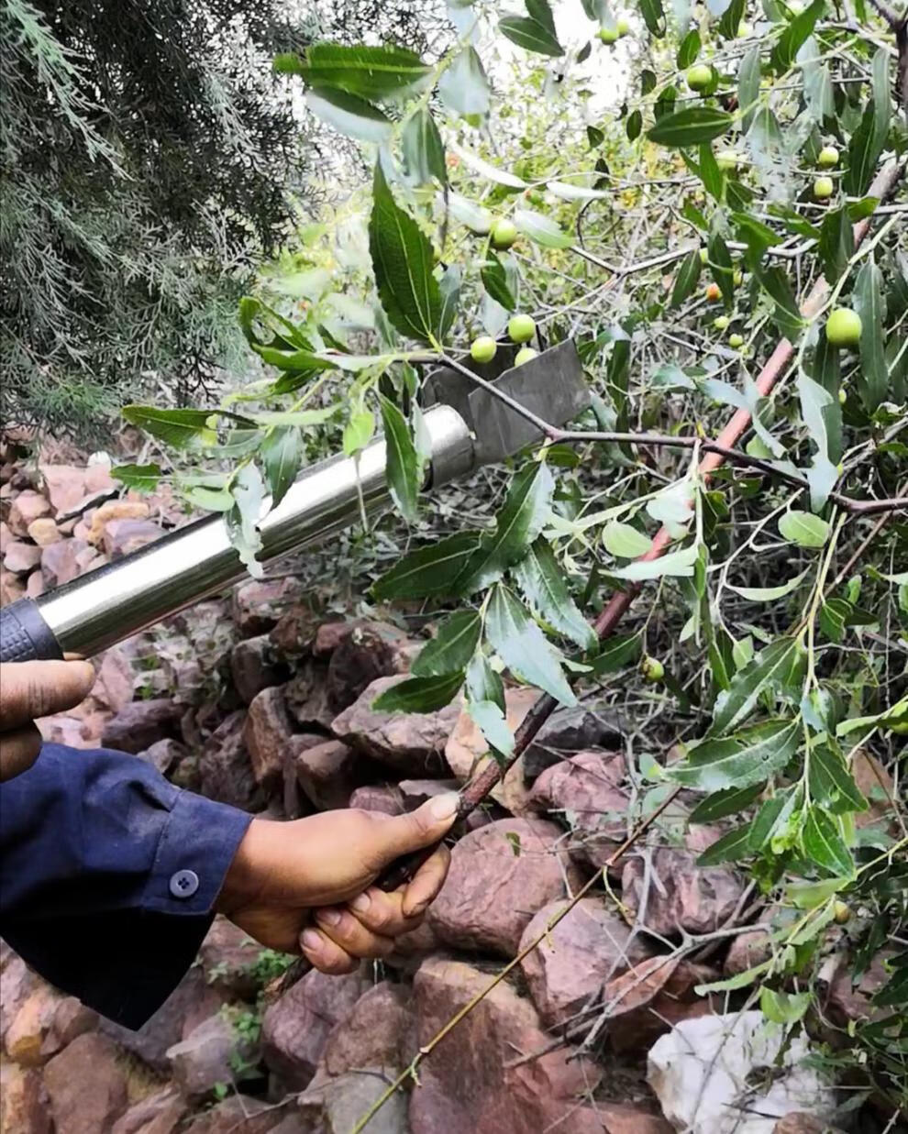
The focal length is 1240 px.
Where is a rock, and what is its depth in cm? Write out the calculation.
Pixel: (500, 885)
Opposite edges: (446, 942), (555, 827)
Span in the image = sqrt((555 - 446)**2 + (942 - 827)**2) = 158 px
True span ~ 12.0 cm
Distance = focal length * true span / span in the image = 1240 * 12.0 / 158 = 94.2 cm
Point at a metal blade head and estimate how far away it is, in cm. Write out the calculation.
Pixel: (533, 392)
Opposite edges: (474, 445), (579, 362)
Span in the image = sqrt((579 - 474)**2 + (445 - 362)**2) = 134 px
True span ~ 6.2 cm
Distance = focal length * true span / span in the image = 1240 * 6.2 / 134 = 57.4 cm
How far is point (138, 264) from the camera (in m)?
0.983
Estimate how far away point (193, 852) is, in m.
0.654
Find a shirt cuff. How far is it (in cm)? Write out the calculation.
Pixel: (193, 856)
Opposite edges: (166, 913), (219, 803)
Span in the image = sqrt((219 - 166)**2 + (913 - 803)**2) = 122 px
True span ~ 6.5 cm
Distance = focal length * true span / span in the image = 1240 * 6.5 / 122 = 66.1 cm
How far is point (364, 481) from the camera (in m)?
0.546
